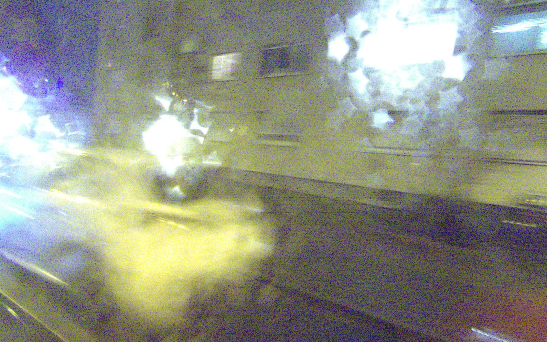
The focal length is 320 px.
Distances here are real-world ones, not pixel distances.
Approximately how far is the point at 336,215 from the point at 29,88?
23.2 ft

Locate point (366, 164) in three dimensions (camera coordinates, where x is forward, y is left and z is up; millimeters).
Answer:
(10779, -3203, 218)

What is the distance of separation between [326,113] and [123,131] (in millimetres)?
14547

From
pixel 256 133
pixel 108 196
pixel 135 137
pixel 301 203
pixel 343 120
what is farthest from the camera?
pixel 135 137

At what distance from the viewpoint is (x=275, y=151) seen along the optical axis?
1319 centimetres

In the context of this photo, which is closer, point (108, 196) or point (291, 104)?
point (108, 196)

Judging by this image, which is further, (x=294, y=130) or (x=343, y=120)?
(x=294, y=130)

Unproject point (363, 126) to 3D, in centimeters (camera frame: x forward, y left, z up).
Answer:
(1108, -316, 152)

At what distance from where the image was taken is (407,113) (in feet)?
33.5

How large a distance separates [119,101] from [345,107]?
52.7ft

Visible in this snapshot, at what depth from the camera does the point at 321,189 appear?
470 inches

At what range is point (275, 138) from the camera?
1370 centimetres

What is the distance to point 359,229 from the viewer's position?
7183mm

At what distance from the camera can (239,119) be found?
1453 cm

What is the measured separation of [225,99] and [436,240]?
37.0ft

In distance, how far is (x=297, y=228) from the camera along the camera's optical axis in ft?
22.0

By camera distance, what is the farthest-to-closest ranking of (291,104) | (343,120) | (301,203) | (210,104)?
(210,104), (291,104), (343,120), (301,203)

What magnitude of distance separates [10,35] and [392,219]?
355 inches

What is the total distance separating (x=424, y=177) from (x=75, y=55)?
950 centimetres

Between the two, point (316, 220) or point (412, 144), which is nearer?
point (316, 220)

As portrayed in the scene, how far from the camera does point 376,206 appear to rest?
10.2m

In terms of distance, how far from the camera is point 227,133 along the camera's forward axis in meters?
15.3

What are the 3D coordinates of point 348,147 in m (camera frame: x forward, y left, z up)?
(11.21, -2.67, 0.80)
